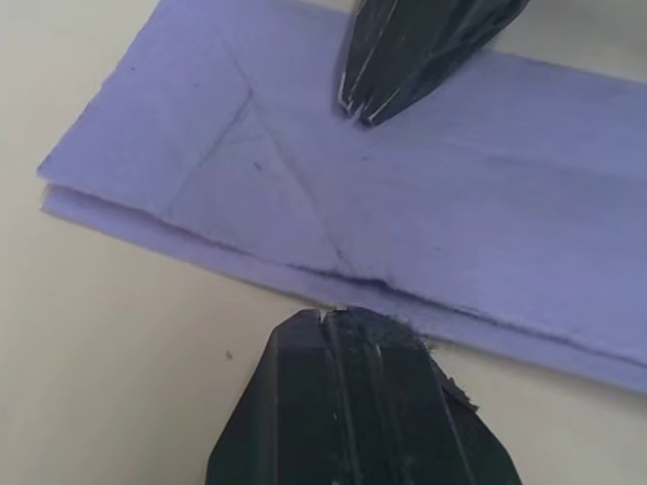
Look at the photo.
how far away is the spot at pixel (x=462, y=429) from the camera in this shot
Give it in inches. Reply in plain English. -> Around 2.5 inches.
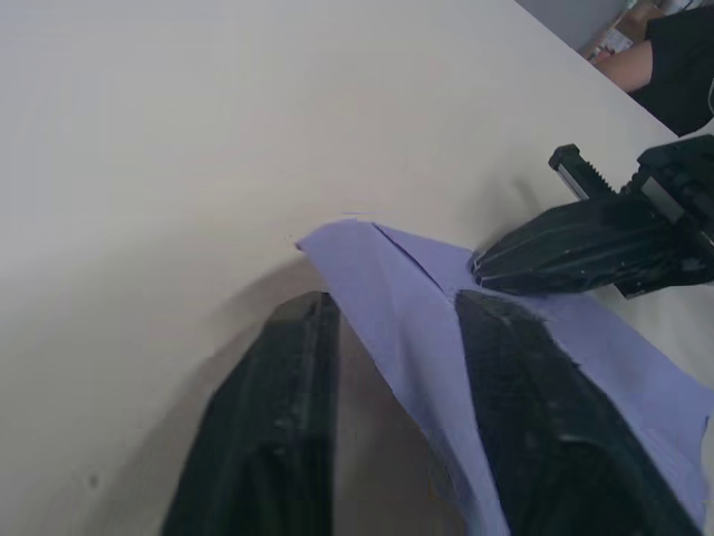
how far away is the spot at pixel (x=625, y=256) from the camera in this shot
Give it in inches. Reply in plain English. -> Around 6.3 inches.
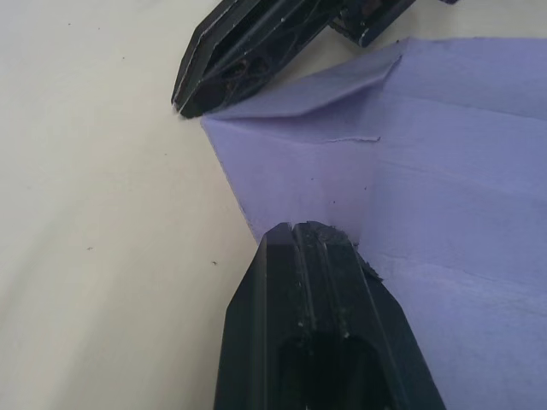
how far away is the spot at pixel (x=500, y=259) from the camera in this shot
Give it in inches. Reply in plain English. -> Around 3.5 inches.
